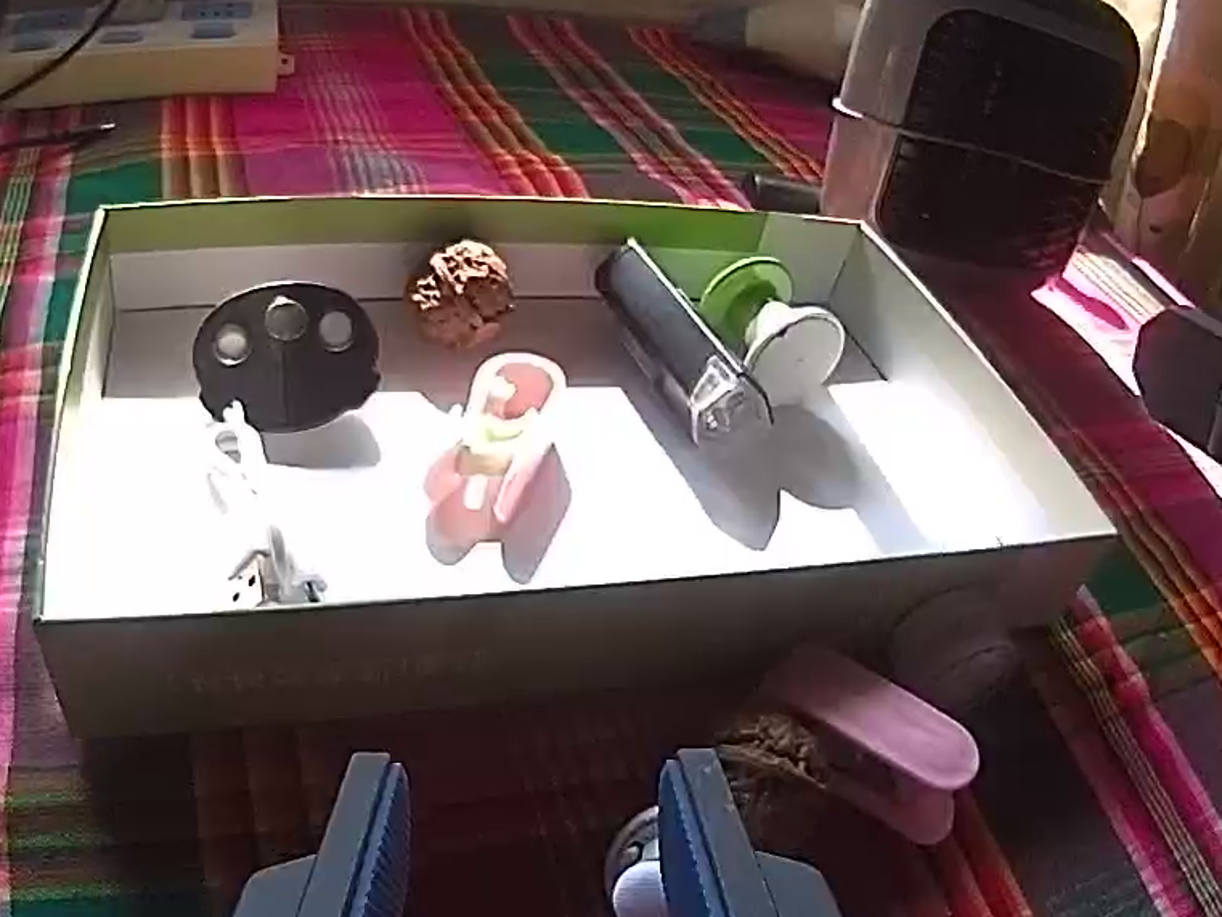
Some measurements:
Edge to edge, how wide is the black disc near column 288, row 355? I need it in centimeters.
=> 4.7 cm
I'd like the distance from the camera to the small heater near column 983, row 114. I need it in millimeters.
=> 311 mm
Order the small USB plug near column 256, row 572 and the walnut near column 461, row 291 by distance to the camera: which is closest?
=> The small USB plug
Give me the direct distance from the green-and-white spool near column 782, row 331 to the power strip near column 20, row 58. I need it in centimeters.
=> 34.1 cm
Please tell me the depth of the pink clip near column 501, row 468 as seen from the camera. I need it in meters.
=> 0.230 m
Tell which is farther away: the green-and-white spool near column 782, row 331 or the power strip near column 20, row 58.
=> The power strip
